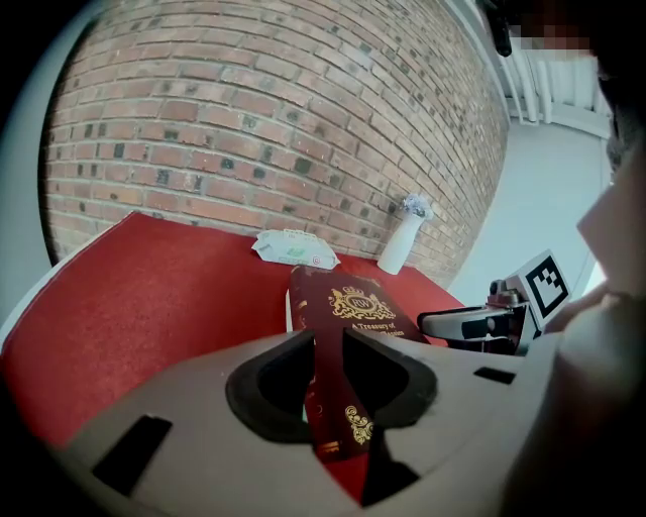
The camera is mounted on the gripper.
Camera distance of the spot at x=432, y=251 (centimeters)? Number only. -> 82.7
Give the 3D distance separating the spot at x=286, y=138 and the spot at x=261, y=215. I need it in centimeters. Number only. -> 21.5
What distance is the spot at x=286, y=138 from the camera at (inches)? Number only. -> 12.9
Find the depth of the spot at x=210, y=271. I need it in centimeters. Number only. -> 22.7
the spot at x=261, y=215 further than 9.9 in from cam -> yep
